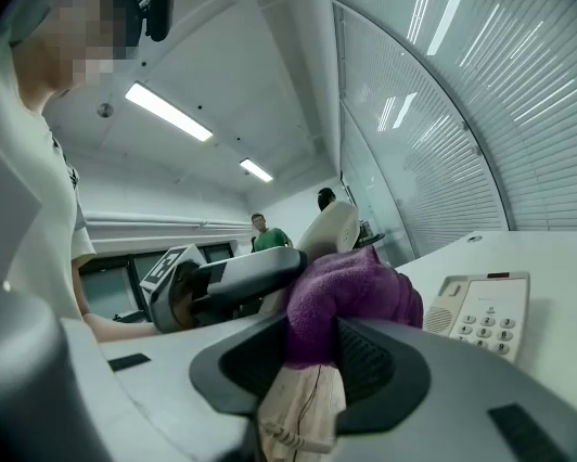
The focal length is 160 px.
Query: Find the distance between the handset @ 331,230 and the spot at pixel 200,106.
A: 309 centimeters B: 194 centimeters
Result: A: 309 centimeters
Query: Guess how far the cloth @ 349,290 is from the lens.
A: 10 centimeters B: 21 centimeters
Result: A: 10 centimeters
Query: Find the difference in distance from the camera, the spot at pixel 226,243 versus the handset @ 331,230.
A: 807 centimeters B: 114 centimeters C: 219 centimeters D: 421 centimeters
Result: D: 421 centimeters
